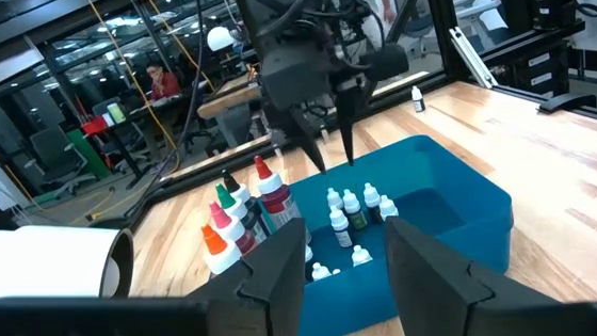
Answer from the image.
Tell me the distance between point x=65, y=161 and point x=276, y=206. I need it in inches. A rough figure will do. 157 in
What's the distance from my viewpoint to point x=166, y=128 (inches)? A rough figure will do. 141 in
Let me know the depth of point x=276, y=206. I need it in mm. 388 mm
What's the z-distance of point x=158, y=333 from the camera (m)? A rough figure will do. 0.04 m
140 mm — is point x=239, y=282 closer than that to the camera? yes
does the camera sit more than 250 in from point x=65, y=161 no
